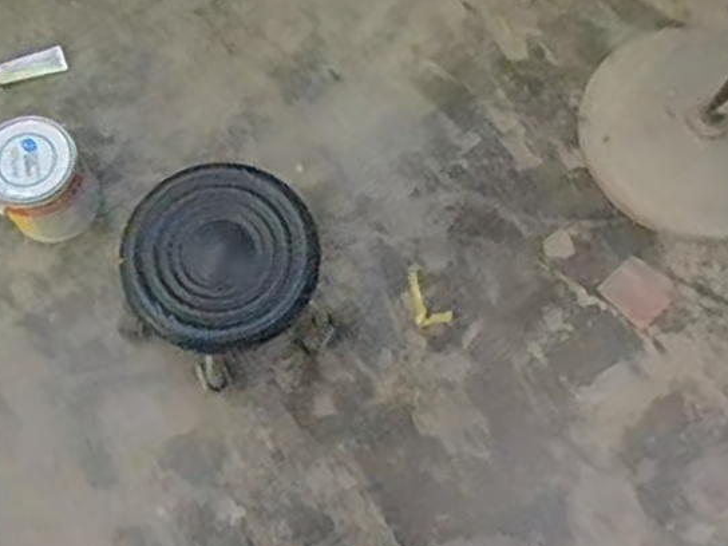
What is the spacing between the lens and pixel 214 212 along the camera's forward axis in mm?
1220

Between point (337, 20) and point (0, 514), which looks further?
point (337, 20)

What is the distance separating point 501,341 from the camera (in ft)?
4.636

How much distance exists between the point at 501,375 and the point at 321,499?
0.353 meters

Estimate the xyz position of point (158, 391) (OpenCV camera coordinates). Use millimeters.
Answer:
(-330, 191, 1347)

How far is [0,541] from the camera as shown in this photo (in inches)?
49.84

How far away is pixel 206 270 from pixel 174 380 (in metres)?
0.237

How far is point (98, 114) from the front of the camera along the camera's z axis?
150.0 centimetres

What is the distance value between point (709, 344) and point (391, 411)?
53.3 centimetres

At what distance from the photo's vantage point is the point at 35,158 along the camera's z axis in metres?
1.310

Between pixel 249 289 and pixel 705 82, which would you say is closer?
pixel 249 289

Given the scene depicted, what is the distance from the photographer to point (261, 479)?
1319mm

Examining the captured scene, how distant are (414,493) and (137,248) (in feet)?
1.872

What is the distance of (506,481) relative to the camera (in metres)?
1.338

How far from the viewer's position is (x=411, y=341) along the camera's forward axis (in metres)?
1.401

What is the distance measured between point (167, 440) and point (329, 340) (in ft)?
0.996

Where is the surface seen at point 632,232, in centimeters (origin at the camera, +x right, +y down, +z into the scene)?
(45.2, -6.8, 146.2)

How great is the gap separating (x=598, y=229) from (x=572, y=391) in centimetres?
28.3

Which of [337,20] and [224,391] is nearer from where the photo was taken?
[224,391]

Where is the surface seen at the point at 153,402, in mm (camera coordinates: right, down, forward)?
(-339, 208, 1345)

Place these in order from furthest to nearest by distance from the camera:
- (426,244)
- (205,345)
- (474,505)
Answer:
1. (426,244)
2. (474,505)
3. (205,345)

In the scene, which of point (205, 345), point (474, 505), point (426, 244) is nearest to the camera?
point (205, 345)

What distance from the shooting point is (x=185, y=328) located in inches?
47.32
